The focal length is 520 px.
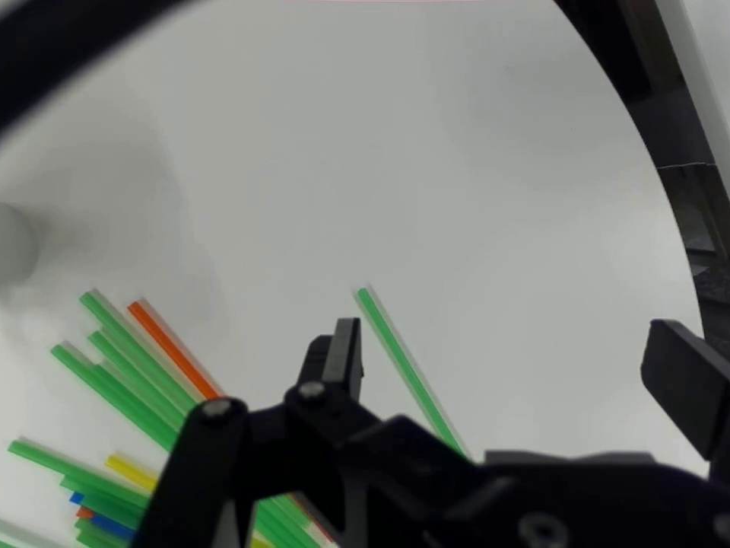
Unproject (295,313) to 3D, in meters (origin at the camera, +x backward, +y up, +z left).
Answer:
(-0.410, -0.031, 0.054)

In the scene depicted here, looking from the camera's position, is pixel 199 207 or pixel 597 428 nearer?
pixel 199 207

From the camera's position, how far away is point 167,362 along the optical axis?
40.5 centimetres

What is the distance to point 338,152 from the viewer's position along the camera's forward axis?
39.8 centimetres

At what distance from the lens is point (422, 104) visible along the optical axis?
0.399 metres

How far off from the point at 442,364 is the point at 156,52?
0.317 meters

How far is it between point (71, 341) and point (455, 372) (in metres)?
0.294

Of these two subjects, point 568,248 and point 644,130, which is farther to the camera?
point 644,130

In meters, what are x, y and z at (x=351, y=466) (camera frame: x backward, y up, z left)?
(-0.091, -0.033, 0.002)

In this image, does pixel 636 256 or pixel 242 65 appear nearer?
pixel 242 65

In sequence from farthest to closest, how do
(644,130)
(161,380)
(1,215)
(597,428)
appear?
(644,130) → (597,428) → (161,380) → (1,215)

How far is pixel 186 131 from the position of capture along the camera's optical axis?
1.265ft

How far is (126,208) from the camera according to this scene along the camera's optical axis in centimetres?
38.9

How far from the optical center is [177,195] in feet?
1.282

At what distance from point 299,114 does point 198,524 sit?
35.0cm

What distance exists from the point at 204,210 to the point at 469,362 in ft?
0.789

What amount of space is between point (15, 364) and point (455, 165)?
0.358 metres

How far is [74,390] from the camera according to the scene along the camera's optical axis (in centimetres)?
40.2

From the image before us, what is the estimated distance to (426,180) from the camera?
16.01 inches

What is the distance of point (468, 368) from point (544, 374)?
0.068 metres

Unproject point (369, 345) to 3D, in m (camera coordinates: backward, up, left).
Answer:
(-0.419, -0.058, -0.004)

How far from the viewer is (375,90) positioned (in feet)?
1.294

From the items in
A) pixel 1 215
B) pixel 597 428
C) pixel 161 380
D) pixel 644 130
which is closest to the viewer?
pixel 1 215
